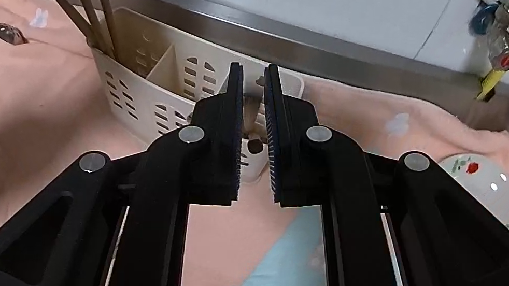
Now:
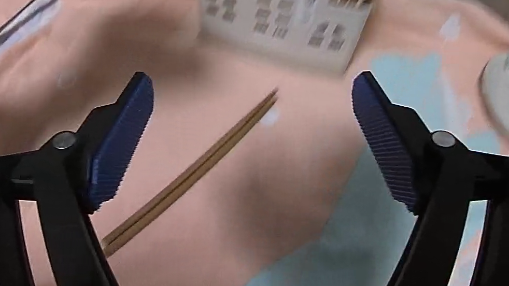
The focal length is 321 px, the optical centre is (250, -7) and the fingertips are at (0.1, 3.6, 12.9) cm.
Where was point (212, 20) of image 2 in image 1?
[120, 112]
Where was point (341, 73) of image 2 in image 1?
[253, 178]
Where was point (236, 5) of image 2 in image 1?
[136, 110]
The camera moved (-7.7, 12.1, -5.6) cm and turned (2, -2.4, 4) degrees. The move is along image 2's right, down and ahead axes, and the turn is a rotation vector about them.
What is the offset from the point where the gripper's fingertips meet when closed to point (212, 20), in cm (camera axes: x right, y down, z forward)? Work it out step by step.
Match in image 1: (120, 112)
Lens distortion: too large to triangulate
Depth by eye ≈ 37.6 cm
Right of the camera = (x − centre x) × depth / focal length = (212 − 250) × 37.6 / 321 = -4.5 cm
Down from the camera = (y − centre y) × depth / focal length = (20 − (-7)) × 37.6 / 321 = 3.2 cm
Offset = (right, down, depth) − fingertips = (-4.5, 3.2, 37.6) − (0.1, 3.6, 12.9) = (-4.6, -0.4, 24.7) cm
Would the fingertips close on that exact spot? no
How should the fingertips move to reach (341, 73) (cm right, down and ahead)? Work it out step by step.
Match in image 1: (253, 178)
Lens distortion: too large to triangulate
Depth by eye ≈ 35.8 cm
Right of the camera ≈ 10.7 cm
Down from the camera ≈ 9.4 cm
Offset = (right, down, depth) − fingertips = (10.7, 9.4, 35.8) − (0.1, 3.6, 12.9) = (10.6, 5.8, 22.9) cm
Would the fingertips close on that exact spot? no
